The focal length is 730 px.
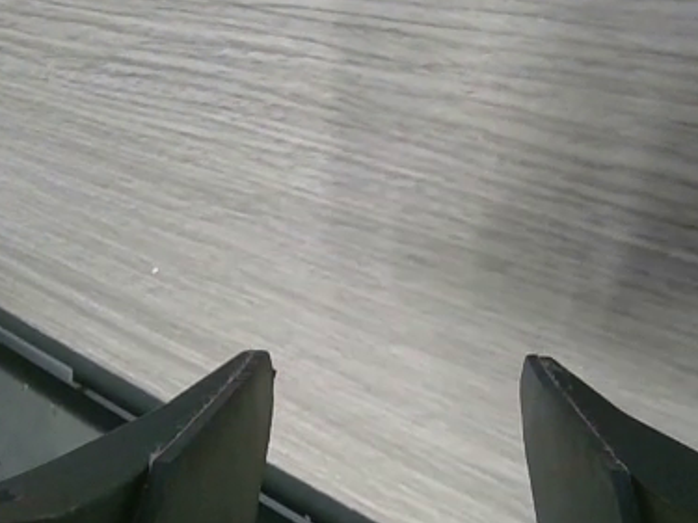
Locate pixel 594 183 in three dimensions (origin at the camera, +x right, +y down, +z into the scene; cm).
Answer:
(4.9, -1.6, 14.2)

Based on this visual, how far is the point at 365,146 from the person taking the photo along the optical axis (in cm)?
17.6

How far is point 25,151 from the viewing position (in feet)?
0.913

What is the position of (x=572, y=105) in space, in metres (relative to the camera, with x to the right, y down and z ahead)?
(0.044, -0.030, 0.140)

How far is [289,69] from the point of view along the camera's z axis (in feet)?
0.599

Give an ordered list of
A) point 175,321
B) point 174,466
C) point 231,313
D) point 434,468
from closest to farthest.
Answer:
point 174,466, point 434,468, point 231,313, point 175,321

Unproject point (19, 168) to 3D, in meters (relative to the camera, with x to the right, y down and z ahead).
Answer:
(-0.123, -0.035, 0.285)

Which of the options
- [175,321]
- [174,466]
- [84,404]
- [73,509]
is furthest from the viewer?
[84,404]

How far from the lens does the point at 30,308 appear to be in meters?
0.322

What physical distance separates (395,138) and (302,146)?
0.030 metres

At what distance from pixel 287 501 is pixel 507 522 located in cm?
9.7

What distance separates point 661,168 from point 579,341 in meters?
0.043

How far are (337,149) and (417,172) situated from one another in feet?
0.077

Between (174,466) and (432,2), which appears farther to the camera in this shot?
(432,2)

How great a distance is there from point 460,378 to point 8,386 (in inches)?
10.60

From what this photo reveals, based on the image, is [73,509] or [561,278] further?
[561,278]

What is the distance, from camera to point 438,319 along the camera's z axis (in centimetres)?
18.0

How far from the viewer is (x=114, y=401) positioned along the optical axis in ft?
1.022

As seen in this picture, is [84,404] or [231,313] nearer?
[231,313]

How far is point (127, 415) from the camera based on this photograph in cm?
31.0

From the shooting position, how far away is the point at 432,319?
181mm

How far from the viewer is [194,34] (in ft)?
0.654
